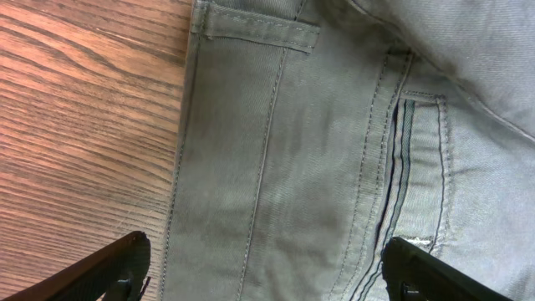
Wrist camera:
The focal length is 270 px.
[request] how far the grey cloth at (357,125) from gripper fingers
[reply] 0.081 m.
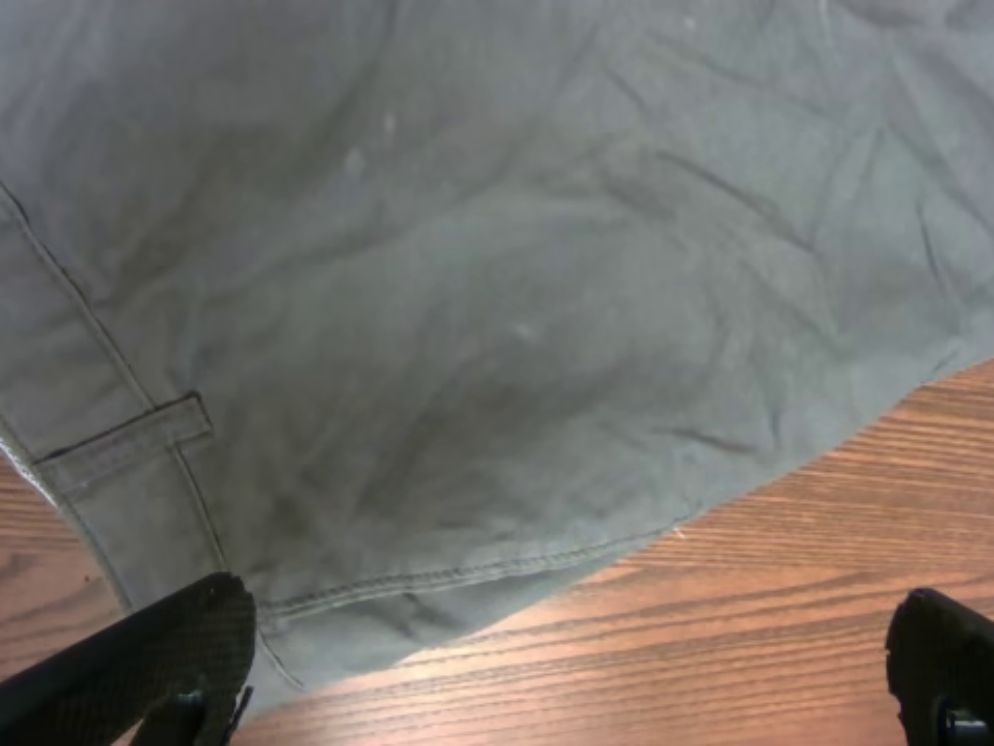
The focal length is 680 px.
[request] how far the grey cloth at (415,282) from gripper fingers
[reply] 0.137 m.
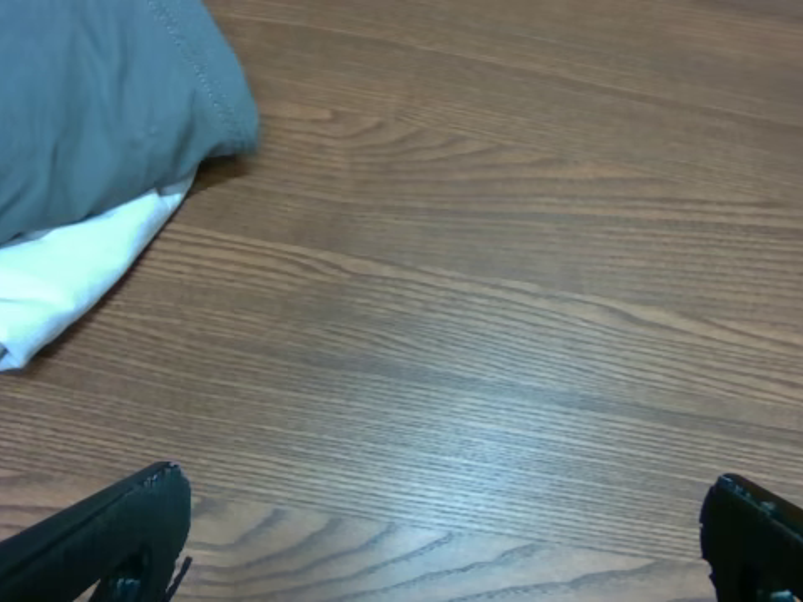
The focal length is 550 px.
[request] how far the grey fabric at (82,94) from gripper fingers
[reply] 0.310 m.
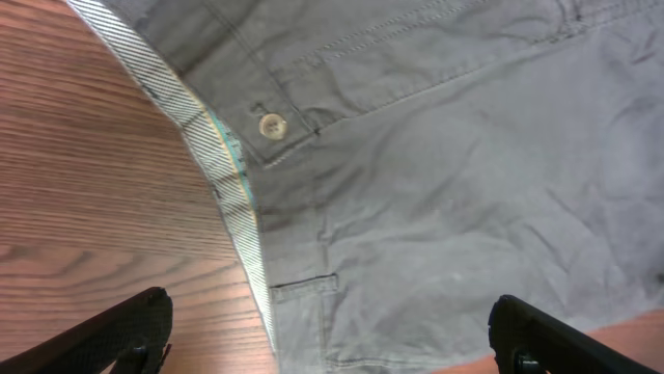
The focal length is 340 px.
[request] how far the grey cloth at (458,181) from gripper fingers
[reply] 0.176 m.
